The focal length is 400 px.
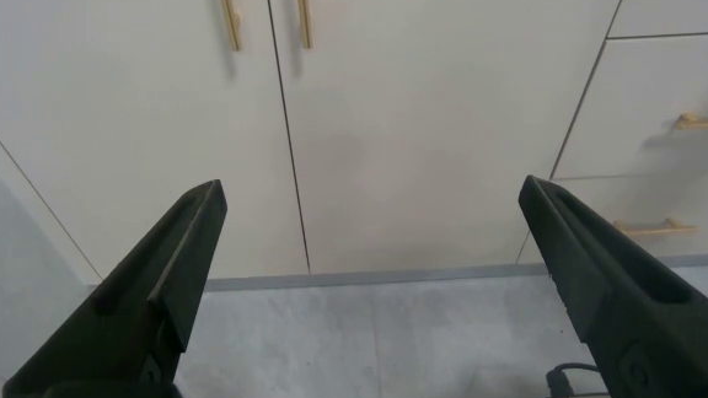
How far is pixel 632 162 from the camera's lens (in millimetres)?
610

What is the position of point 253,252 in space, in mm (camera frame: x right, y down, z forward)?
(-173, 93, 693)

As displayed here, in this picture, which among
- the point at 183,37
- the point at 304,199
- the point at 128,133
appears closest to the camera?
the point at 183,37

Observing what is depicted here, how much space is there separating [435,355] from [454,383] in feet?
0.19

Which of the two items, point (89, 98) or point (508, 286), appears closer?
point (89, 98)

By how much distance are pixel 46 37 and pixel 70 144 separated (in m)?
0.14

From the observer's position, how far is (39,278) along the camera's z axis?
621 millimetres

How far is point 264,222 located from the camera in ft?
2.12

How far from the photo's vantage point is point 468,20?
1.492 feet

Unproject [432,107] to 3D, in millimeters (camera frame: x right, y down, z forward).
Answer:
(101, -119, 526)

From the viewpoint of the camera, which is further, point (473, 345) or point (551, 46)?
point (473, 345)

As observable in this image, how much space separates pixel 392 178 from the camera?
1.976 feet

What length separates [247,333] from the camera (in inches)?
29.95

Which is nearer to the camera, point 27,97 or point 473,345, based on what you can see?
point 27,97

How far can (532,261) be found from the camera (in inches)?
29.47

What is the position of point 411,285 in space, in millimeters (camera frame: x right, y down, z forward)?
(121, 182, 846)

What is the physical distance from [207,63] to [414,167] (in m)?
0.31

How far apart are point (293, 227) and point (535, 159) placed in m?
0.39

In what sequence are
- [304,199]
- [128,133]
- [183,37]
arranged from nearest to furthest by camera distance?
[183,37]
[128,133]
[304,199]

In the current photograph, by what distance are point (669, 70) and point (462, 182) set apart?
287 millimetres

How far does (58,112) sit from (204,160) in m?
0.18

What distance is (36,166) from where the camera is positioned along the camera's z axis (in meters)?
0.54

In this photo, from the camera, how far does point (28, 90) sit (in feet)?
1.55
